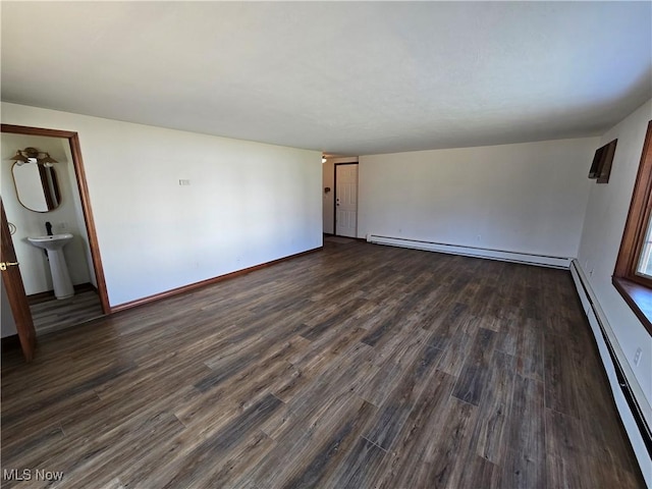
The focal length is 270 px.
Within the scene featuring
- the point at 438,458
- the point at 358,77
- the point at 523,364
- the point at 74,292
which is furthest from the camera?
the point at 74,292

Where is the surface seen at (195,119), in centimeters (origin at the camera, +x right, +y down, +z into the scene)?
(-148, -141, 306)

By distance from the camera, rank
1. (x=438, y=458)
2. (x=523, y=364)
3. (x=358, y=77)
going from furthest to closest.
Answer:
(x=523, y=364) > (x=358, y=77) > (x=438, y=458)

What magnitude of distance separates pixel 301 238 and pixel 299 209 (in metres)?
0.67

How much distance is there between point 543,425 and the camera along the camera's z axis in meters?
1.76

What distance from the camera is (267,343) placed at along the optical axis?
267 cm

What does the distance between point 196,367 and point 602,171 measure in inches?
208

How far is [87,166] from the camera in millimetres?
2953

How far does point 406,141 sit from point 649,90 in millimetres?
2849

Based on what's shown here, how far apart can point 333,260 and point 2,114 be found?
15.4 feet

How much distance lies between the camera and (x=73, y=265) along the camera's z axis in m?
4.00

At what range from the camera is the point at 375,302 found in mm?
3584

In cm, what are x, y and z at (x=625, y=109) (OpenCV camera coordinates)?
(299, -135, 270)

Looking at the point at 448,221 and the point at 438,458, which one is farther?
the point at 448,221

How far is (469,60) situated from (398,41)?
1.78ft

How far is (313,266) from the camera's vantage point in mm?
5230

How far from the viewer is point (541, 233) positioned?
505 centimetres

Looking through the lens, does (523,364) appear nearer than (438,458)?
No

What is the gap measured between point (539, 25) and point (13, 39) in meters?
2.61

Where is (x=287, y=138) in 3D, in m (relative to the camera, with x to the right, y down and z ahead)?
(-0.60, -1.68, 4.27)

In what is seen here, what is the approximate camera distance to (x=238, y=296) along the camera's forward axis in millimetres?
3797

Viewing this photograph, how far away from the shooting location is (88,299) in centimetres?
373

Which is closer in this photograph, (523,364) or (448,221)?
(523,364)
